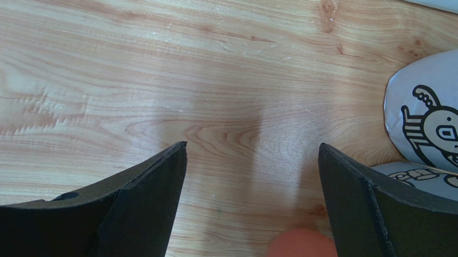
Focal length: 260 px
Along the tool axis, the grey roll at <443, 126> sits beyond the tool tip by 1 inch.
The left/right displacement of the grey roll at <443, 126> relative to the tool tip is 5 inches right.
